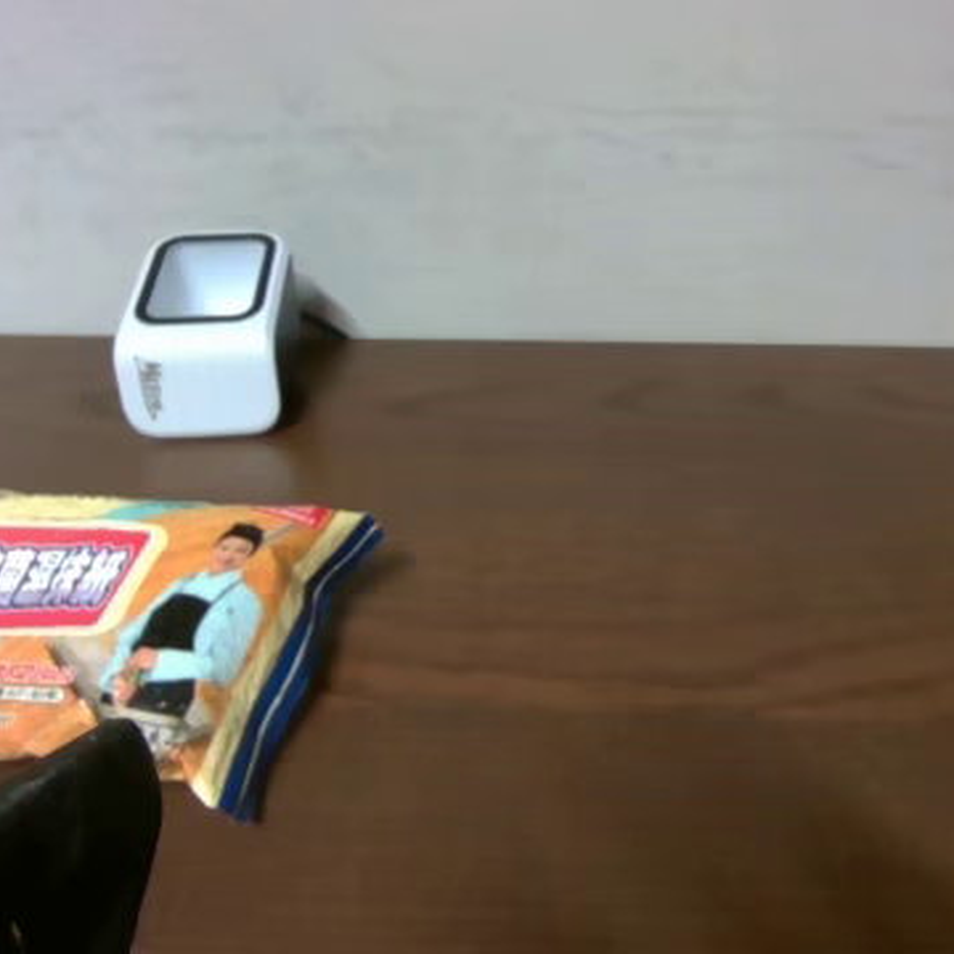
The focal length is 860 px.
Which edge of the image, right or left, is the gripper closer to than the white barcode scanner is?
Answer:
Right
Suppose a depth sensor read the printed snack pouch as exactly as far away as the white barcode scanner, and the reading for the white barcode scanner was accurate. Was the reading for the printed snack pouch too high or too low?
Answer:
Too high
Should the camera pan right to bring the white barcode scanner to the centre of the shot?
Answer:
No
